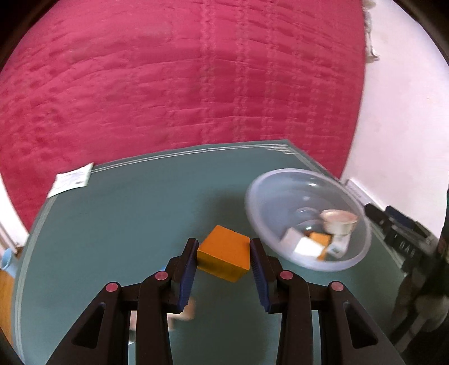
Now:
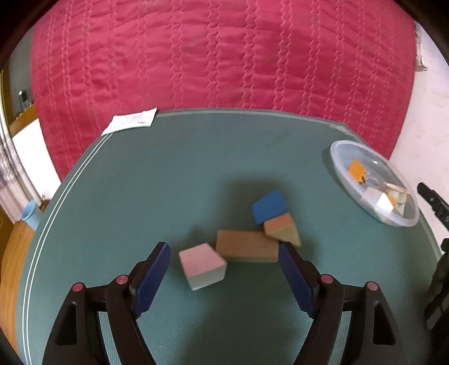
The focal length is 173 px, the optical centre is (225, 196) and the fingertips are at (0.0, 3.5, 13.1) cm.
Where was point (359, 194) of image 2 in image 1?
[272, 243]
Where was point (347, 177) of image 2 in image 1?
[260, 223]
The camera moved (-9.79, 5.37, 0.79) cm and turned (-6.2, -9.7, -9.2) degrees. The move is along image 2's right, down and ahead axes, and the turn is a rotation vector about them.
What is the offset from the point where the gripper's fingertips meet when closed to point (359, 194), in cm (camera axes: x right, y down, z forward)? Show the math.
Match in image 1: (272, 243)
Lens distortion: too large to triangulate
Depth by eye ~ 18.9 cm
Right of the camera ~ 18.6 cm
Down from the camera ~ -0.3 cm
Offset = (right, down, depth) - fingertips = (18.6, -0.3, 18.9) - (0.0, 3.5, 13.1) = (18.6, -3.8, 5.8) cm
Is that point where the fingertips would close? no
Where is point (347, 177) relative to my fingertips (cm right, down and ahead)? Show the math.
Match in image 1: (260, 223)
Lens distortion: too large to triangulate
Depth by eye ~ 20.0 cm
Right of the camera ~ 17.3 cm
Down from the camera ~ -2.6 cm
Offset = (right, down, depth) - fingertips = (17.3, -2.6, 20.0) - (0.0, 3.5, 13.1) = (17.3, -6.1, 6.9) cm
Is that point where the fingertips would close? no
